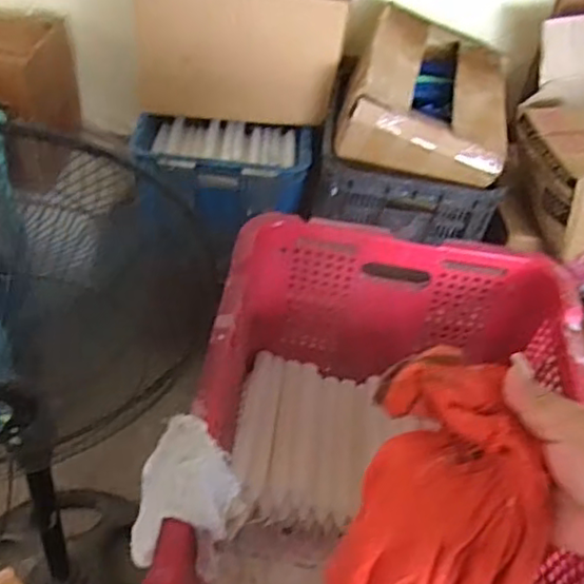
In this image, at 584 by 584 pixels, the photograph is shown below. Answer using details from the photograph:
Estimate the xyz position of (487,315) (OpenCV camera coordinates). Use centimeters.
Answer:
(22.9, 2.8, 80.5)

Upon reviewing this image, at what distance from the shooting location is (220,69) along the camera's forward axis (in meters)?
1.518

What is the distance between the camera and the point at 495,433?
0.391 metres

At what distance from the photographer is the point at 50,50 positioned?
1788 millimetres

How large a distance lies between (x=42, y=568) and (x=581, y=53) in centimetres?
158.3

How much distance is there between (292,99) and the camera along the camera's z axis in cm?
155.2

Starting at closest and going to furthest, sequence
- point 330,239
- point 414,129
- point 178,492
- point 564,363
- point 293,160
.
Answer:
1. point 178,492
2. point 564,363
3. point 330,239
4. point 414,129
5. point 293,160

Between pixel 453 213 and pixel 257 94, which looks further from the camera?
pixel 257 94

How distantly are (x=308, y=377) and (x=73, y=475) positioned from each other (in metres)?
0.751

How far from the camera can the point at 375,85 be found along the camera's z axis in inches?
53.00

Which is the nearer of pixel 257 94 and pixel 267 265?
pixel 267 265

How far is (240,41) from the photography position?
1.471 metres

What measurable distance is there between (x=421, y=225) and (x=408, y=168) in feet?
0.410

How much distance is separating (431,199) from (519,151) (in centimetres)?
31.1

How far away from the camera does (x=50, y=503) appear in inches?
41.20

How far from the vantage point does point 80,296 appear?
162.4cm

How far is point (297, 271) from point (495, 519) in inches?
18.28

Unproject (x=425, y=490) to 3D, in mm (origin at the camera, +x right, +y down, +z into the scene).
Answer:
(84, 125, 426)

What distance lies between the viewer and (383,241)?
30.66 inches

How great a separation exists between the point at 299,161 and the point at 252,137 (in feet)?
0.615

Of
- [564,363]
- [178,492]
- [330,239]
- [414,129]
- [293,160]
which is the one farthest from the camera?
[293,160]

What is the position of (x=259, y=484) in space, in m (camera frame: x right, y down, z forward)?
(-0.038, 0.229, 0.796)

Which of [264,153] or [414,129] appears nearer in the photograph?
[414,129]
